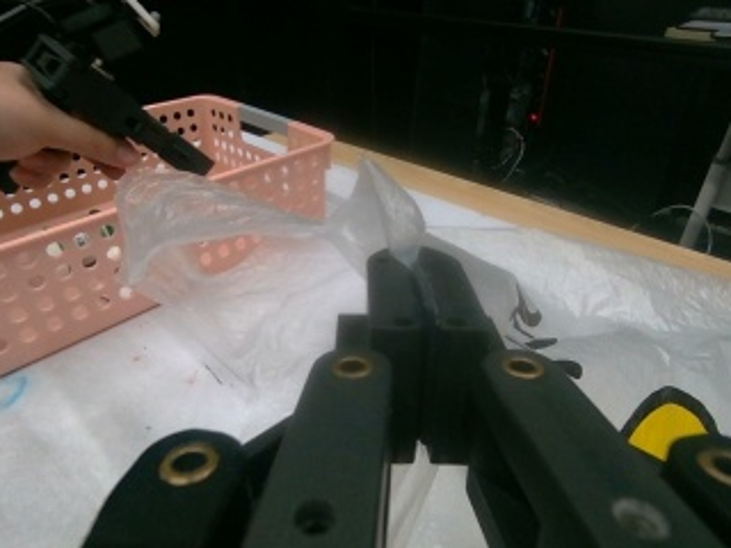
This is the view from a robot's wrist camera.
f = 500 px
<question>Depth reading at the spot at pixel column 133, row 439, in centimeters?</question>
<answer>25.5</answer>
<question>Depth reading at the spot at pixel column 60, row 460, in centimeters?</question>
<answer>24.5</answer>
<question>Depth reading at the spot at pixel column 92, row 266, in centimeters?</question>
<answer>30.4</answer>
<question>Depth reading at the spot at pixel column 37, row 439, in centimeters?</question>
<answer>25.6</answer>
